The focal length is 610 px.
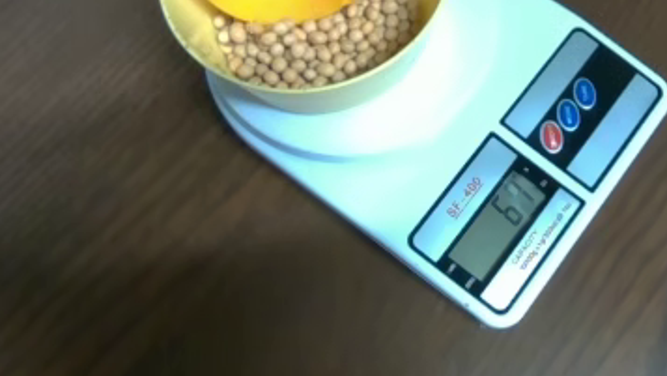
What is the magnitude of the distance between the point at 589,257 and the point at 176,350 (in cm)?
19.7

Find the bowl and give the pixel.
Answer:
[320,86]

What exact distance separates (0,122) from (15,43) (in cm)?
4.7

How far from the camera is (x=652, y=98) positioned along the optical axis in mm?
279

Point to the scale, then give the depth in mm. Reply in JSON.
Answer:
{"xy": [468, 90], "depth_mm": 283}

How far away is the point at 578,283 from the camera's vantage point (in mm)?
269

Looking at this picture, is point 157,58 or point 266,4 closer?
point 266,4

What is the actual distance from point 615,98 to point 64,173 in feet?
0.908

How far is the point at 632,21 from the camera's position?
31.2 cm

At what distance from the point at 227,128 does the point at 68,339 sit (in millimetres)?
124

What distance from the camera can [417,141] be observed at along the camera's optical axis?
276 millimetres

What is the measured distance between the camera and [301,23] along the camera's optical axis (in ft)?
0.916

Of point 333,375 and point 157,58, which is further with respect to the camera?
point 157,58

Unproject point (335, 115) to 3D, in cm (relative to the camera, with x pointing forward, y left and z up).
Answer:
(27.1, -0.2, 3.2)

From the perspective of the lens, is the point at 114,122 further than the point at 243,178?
Yes

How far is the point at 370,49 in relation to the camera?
27.4 cm

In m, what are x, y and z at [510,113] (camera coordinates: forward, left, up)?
(0.282, -0.085, 0.036)

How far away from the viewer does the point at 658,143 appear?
0.940ft

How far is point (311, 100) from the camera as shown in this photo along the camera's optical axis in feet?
0.798
